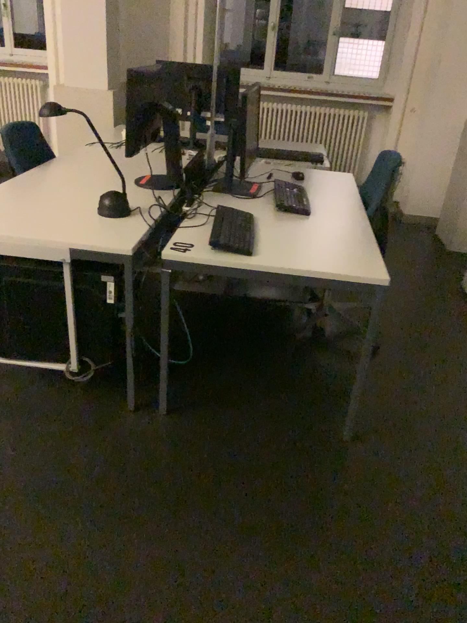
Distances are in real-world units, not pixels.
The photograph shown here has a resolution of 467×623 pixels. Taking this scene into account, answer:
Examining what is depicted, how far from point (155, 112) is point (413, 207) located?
3.23 m

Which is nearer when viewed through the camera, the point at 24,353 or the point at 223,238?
the point at 223,238

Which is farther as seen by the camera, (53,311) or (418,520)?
(53,311)

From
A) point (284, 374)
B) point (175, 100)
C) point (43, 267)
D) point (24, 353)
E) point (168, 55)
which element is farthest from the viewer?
point (168, 55)

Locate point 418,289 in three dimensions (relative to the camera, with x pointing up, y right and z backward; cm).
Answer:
(10, 127, -354)

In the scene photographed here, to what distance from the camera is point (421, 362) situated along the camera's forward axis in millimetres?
2693

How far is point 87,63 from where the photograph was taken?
396cm

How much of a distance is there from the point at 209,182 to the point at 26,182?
0.91 metres

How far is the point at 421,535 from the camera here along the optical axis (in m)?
1.72

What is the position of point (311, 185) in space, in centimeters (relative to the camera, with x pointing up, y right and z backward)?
(68, 45, -293)

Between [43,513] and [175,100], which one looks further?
[175,100]

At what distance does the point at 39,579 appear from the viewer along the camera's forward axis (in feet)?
4.85

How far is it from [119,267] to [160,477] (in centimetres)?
78

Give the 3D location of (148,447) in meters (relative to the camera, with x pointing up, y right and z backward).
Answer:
(-0.55, -0.32, -1.99)

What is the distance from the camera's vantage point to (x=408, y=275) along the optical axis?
3752 mm

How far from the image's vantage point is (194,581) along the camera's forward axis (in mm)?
1509

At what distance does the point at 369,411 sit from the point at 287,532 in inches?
31.5

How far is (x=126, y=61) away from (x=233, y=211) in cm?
318

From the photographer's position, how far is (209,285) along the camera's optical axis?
311 centimetres

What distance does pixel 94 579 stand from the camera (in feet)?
4.89

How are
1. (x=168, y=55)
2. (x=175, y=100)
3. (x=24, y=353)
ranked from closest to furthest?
1. (x=24, y=353)
2. (x=175, y=100)
3. (x=168, y=55)

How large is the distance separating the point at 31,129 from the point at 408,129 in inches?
132

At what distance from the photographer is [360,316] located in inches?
114
